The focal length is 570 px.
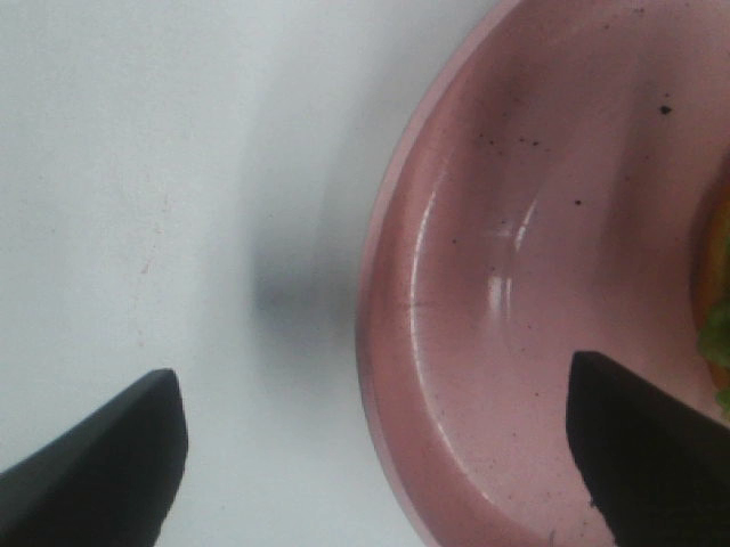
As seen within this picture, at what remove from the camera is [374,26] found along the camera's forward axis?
0.141 meters

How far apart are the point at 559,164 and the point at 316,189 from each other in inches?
2.43

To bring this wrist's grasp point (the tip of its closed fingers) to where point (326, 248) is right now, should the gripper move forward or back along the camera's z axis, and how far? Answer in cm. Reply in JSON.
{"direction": "forward", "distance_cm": 3.1}

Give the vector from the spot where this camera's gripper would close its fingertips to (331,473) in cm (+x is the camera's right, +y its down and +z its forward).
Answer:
(-1.0, 3.3, 4.7)

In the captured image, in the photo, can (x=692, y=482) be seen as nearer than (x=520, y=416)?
Yes

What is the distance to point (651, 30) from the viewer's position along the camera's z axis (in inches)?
5.18

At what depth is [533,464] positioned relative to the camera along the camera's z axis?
0.158 meters

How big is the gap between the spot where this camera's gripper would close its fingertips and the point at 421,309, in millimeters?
34

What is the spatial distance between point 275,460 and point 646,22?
0.148 meters

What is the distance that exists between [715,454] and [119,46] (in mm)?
146

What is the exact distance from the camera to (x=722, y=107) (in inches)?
5.40

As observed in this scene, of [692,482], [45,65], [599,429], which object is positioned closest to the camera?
[692,482]

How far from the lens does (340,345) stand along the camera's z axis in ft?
0.516

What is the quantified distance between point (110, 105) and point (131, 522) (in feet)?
0.310

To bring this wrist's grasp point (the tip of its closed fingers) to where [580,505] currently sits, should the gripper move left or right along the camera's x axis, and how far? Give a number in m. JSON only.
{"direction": "right", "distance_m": 0.041}

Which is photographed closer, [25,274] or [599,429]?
[599,429]

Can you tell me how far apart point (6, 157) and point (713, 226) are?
0.177 metres

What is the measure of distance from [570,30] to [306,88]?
6.3cm

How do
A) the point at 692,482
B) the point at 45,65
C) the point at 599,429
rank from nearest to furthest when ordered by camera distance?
the point at 692,482, the point at 599,429, the point at 45,65

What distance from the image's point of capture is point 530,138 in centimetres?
14.0

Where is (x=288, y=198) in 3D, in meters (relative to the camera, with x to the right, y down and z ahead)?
(-0.020, -0.014, 0.149)

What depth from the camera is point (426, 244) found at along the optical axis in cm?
14.1

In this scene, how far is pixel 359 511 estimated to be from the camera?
17.0 centimetres

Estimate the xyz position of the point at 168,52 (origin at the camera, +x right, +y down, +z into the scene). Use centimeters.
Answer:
(-4.7, -4.8, 13.9)

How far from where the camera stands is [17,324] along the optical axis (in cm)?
14.9

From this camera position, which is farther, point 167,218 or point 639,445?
point 167,218

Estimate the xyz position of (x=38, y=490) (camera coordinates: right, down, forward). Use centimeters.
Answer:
(-3.7, 2.7, 6.5)
